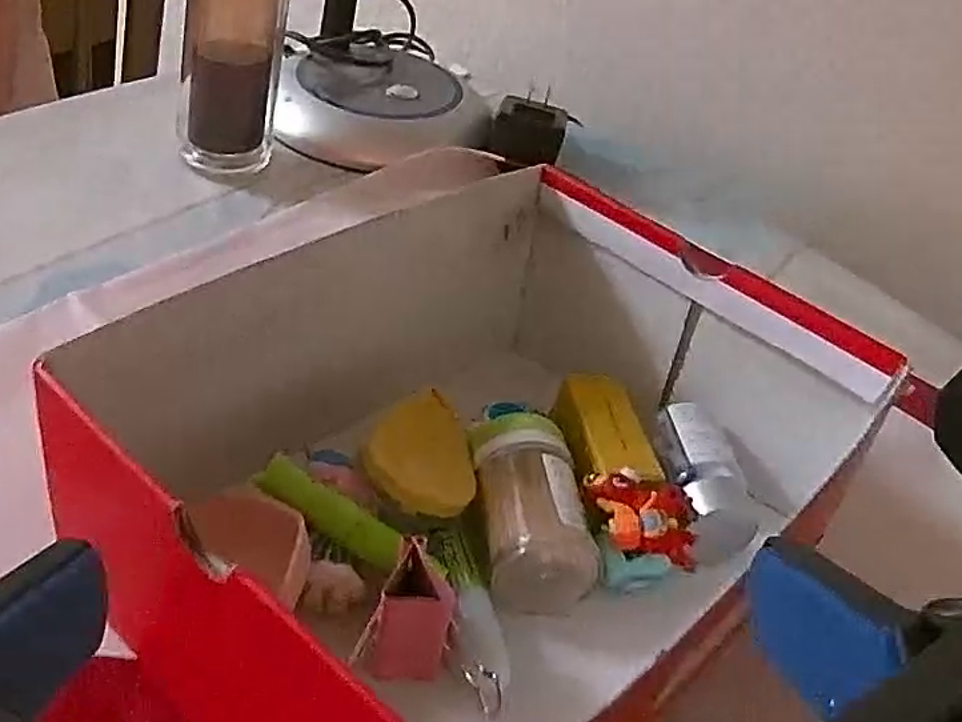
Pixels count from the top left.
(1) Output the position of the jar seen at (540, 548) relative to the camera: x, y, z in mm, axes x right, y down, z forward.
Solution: (42, 92, 373)
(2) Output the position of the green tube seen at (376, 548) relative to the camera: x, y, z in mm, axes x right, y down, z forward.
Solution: (-20, 91, 371)
